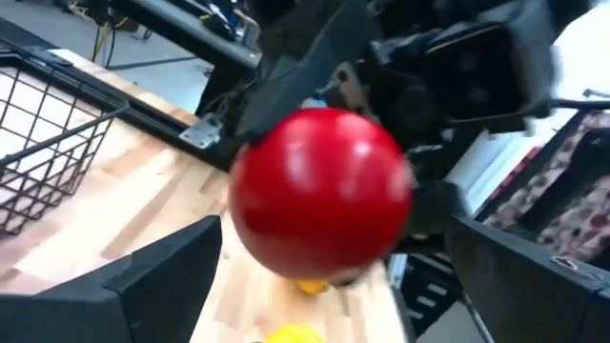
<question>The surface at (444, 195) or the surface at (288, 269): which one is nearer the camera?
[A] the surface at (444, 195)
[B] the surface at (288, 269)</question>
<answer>[B] the surface at (288, 269)</answer>
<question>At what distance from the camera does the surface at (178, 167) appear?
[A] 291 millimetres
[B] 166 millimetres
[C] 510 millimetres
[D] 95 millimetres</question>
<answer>[C] 510 millimetres</answer>
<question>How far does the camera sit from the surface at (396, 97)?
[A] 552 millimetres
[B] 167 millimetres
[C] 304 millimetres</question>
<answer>[B] 167 millimetres</answer>
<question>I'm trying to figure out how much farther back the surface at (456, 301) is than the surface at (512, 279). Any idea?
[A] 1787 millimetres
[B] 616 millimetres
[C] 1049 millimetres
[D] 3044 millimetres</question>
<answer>[B] 616 millimetres</answer>
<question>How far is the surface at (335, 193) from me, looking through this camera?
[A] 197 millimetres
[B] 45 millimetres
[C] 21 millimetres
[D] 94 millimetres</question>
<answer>[D] 94 millimetres</answer>
